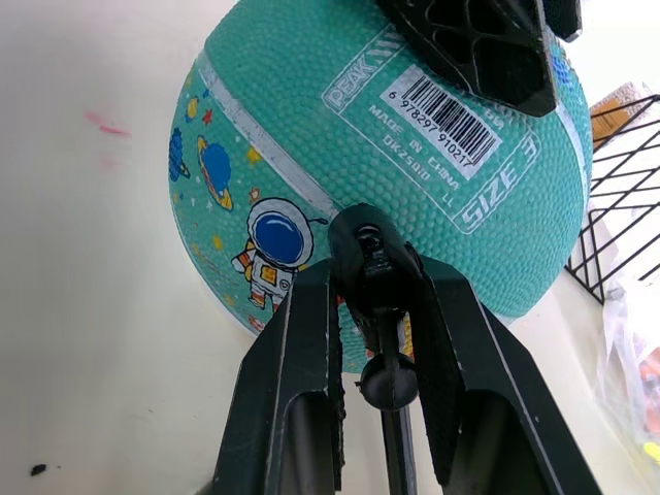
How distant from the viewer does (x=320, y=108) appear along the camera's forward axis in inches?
3.92

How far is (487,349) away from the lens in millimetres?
64

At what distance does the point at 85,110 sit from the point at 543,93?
23.2 centimetres

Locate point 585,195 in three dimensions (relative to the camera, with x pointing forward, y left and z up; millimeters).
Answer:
(127, -81, 17)

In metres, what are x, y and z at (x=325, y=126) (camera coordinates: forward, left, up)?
(0.099, 0.001, 0.030)

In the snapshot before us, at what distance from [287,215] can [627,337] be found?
468 millimetres

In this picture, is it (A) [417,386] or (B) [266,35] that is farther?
(B) [266,35]

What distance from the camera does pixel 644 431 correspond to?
371 millimetres

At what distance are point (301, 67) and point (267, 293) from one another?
6.3 centimetres

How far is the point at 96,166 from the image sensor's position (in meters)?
0.210

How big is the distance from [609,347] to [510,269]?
0.381 meters

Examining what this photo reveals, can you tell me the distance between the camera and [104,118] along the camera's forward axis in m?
0.228

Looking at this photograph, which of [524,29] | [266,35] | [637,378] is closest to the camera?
[524,29]

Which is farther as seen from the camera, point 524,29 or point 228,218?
point 228,218

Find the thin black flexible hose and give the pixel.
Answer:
(397, 454)

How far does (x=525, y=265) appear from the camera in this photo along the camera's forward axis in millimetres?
116

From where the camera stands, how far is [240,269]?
12.2cm

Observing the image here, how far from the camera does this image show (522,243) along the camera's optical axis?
112 millimetres
